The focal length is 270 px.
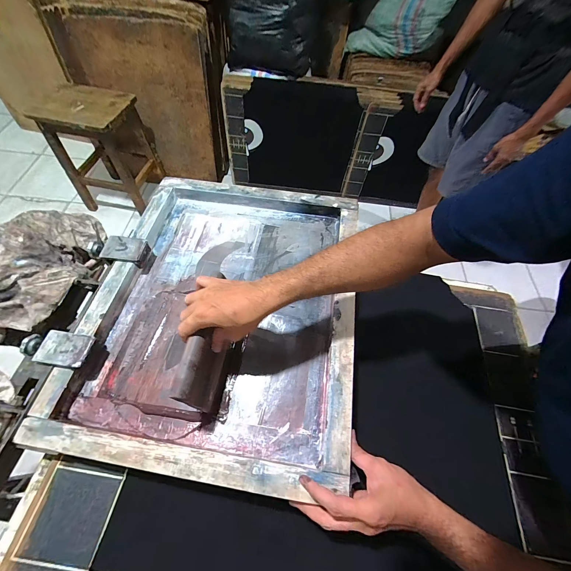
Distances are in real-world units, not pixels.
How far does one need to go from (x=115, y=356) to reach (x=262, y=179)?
1533mm

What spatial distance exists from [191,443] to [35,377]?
0.339 meters

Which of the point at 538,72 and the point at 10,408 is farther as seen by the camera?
the point at 538,72

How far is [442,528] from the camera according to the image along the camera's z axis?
0.990ft

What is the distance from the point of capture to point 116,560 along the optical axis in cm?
36.6

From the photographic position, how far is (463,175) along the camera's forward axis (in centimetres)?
105.4

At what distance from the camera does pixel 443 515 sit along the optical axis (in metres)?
0.310

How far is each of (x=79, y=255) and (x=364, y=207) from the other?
5.284 feet

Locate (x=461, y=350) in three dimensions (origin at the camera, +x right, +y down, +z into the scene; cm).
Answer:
(35.3, 13.0, 53.5)

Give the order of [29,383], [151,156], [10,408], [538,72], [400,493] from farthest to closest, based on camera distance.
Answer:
[151,156] > [538,72] > [29,383] > [10,408] > [400,493]

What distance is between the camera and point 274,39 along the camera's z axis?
120.9cm

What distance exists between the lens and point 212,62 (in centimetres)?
138.6

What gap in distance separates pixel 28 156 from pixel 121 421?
2.364 metres

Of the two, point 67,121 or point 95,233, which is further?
point 67,121

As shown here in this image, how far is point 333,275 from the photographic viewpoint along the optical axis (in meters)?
0.351

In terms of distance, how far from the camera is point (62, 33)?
1228 mm

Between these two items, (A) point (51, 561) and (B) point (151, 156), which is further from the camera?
(B) point (151, 156)

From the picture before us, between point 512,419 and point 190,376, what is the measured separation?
21.73 inches

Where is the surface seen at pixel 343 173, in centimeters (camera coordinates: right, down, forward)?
(38.1, -73.3, 173.5)

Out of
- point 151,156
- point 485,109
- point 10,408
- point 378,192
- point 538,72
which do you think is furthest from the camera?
point 378,192

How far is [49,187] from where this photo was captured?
1.699m

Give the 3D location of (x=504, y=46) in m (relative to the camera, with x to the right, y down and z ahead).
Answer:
(0.683, -0.748, 0.830)

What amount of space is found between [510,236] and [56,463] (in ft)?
2.171
